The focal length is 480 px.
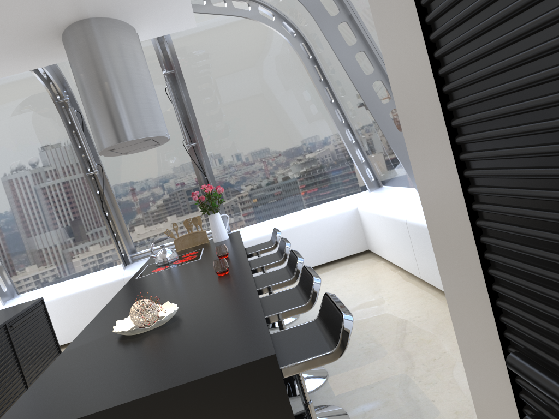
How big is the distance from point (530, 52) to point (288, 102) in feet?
18.6

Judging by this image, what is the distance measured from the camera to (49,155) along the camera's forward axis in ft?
19.1

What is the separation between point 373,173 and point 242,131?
6.22ft

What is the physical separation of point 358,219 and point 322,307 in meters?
4.21

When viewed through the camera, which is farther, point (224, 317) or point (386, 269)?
point (386, 269)

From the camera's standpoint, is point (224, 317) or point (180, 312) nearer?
point (224, 317)

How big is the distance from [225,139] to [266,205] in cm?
105

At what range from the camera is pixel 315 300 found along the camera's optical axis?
2.42 meters

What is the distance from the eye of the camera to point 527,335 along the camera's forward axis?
0.82m

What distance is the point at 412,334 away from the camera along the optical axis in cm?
349

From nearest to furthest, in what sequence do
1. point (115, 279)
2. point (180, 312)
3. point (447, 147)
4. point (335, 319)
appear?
point (447, 147) < point (335, 319) < point (180, 312) < point (115, 279)

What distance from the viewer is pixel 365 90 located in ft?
14.1

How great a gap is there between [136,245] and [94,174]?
3.53 ft

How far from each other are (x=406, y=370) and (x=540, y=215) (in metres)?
2.57

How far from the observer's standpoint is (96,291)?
5.93 meters

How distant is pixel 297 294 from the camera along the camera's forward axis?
262cm

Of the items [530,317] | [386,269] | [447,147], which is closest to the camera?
[530,317]

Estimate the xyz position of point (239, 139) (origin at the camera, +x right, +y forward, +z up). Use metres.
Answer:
(-0.51, 6.19, 0.89)

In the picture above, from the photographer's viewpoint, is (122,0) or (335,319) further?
(122,0)

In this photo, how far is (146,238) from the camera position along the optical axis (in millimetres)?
6391

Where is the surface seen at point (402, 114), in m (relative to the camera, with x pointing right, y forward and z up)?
(0.28, 1.10, 0.21)

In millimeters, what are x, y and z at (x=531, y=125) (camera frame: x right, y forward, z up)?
(333, 639, 111)

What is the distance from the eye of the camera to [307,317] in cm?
452
